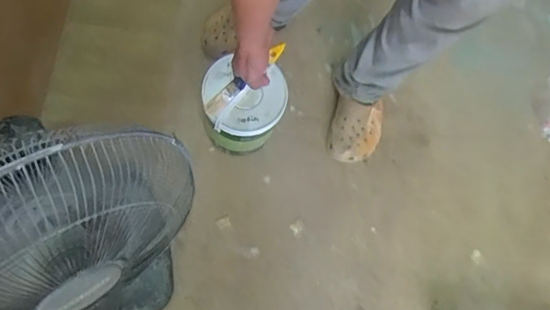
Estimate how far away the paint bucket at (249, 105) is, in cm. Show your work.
Opposite edges: (231, 53), (231, 153)
Physical size ≈ 21.8 cm
Apparent size = 153 − 53 = 100 px
Focal length ≈ 470 px
Depth = focal length × physical size ÷ apparent size = 470 × 21.8 ÷ 100 = 102.5 cm
